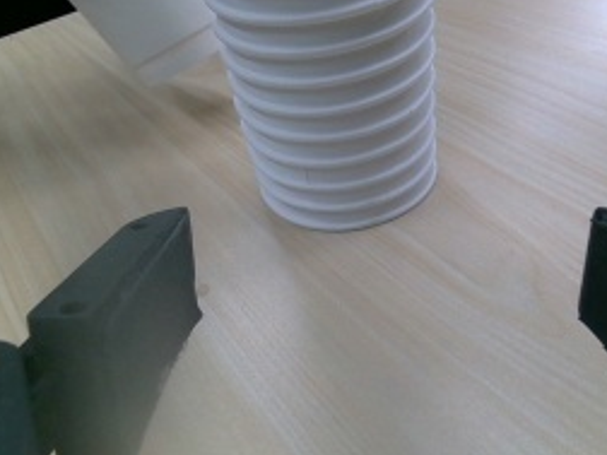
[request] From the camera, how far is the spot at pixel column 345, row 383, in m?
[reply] 0.176 m
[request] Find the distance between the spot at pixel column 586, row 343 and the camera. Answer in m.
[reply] 0.169 m
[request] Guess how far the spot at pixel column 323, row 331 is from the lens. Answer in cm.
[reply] 19.3 cm
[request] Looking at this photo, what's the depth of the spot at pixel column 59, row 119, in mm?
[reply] 353 mm
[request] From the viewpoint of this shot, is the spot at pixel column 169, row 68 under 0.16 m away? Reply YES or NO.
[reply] NO
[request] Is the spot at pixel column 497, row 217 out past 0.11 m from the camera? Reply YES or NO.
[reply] YES
